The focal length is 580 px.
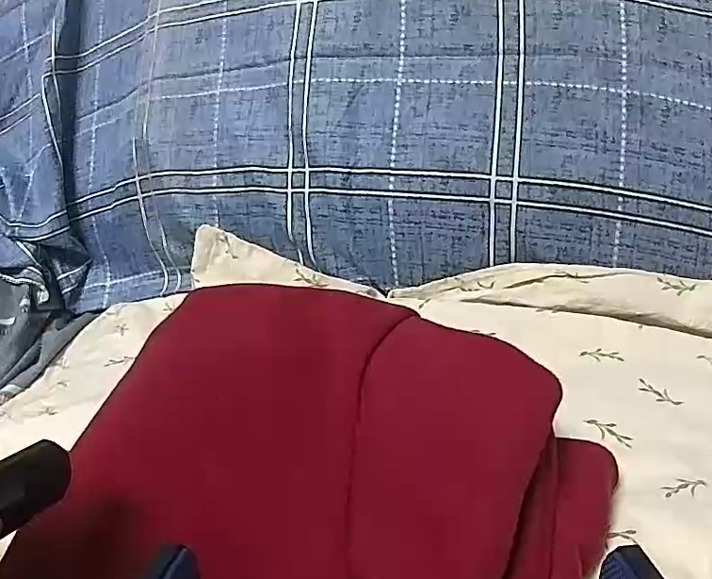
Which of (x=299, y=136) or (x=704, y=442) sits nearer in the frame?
(x=704, y=442)

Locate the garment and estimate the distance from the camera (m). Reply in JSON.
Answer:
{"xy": [309, 500], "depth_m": 0.170}

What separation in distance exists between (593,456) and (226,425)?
0.144m

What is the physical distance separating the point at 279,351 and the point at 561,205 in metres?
0.223

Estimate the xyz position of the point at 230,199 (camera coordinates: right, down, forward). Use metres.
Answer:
(-0.098, -0.072, 0.446)

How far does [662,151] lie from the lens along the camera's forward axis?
0.330 m

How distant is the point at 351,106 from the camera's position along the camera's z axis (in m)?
0.408

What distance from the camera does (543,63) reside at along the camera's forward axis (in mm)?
358

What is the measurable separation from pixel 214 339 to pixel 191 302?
0.045 meters

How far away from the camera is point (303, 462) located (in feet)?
0.601

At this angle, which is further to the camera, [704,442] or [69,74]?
[69,74]

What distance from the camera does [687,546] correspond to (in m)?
0.178

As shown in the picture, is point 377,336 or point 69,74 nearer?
point 377,336

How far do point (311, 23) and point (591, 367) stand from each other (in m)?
0.318

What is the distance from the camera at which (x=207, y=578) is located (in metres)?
0.147

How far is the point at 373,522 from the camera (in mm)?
158

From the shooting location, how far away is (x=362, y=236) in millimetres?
416

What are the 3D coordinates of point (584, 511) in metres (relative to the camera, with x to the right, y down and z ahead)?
(0.080, 0.075, 0.179)
